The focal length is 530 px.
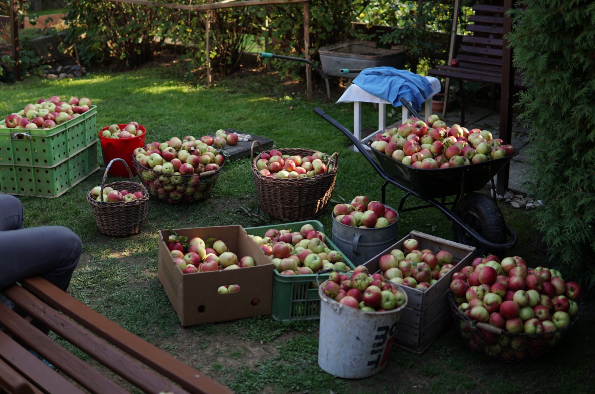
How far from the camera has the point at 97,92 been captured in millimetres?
7906

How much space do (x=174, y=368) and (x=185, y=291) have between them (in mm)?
1110

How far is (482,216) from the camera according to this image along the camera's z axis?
3.44 meters

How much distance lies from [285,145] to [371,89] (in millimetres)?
1221

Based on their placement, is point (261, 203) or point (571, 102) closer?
point (571, 102)

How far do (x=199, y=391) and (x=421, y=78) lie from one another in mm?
4342

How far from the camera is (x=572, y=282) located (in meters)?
2.90

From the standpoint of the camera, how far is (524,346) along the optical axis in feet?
8.87

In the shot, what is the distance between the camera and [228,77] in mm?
8789

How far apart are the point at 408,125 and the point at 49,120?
3.03 m

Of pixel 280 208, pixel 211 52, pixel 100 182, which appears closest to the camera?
pixel 280 208

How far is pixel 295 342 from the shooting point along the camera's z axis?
9.84 feet

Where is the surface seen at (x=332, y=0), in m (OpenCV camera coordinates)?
(0.51, -2.85, 7.61)

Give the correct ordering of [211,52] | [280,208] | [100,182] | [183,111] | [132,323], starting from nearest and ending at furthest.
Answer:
[132,323], [280,208], [100,182], [183,111], [211,52]

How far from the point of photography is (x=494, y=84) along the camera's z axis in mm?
6250

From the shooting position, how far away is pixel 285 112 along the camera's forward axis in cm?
711

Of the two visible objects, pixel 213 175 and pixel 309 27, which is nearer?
pixel 213 175

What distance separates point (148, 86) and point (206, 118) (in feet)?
6.49

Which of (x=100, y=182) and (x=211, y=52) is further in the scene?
(x=211, y=52)

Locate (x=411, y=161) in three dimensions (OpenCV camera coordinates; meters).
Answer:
(0.77, -0.24, 3.53)

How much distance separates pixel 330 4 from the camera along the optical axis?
25.0ft

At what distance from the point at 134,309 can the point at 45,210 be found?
5.83 ft

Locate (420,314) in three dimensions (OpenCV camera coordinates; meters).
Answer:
(0.66, 0.63, 2.84)
